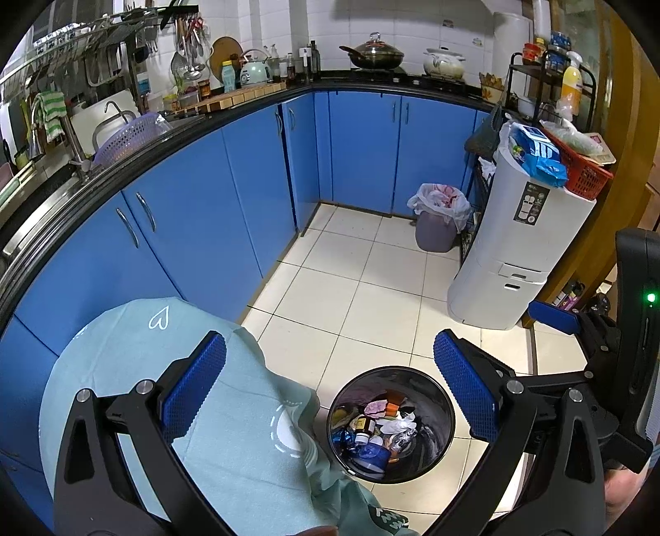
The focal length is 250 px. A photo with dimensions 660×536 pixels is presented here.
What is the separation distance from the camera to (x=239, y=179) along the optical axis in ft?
2.668

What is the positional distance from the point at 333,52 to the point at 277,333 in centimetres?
177.1

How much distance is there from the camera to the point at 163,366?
0.291 meters

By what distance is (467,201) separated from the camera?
1.116m

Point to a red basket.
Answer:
[585,169]

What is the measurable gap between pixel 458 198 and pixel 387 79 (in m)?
0.758

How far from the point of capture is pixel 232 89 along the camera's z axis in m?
1.132

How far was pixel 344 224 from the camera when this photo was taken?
1483 mm

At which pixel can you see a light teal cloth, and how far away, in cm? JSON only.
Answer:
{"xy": [206, 412], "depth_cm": 25.0}

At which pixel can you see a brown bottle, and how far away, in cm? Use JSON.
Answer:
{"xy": [365, 424], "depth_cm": 50.4}

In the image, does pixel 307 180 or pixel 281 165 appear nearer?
pixel 281 165

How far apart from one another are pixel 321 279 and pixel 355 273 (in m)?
0.164

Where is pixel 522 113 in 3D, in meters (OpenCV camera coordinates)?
(0.803, -0.633, 0.679)

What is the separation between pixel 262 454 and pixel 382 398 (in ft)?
1.313

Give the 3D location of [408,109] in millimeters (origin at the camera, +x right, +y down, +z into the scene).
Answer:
(381, -754, 1017)

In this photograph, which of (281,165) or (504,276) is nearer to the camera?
(504,276)

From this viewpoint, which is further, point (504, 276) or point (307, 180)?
point (307, 180)

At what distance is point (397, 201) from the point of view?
142.3cm

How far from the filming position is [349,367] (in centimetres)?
88.8

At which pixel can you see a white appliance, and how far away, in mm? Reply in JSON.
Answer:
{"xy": [503, 247], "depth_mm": 681}

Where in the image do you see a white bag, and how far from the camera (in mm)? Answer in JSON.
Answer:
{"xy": [425, 198], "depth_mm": 1135}

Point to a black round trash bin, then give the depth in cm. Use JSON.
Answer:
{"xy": [437, 396], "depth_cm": 40.4}

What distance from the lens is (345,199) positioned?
1.550 m
